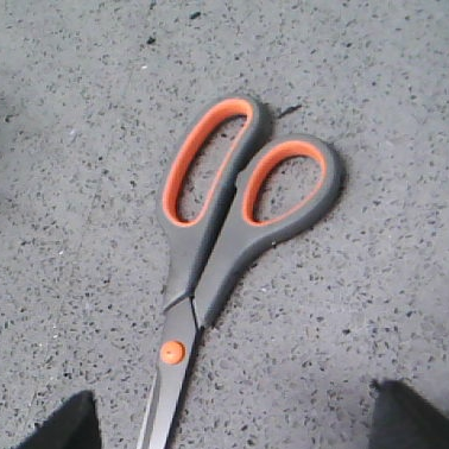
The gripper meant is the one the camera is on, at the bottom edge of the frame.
[INFO] tool tip to the scissors near (214, 246): 142 mm
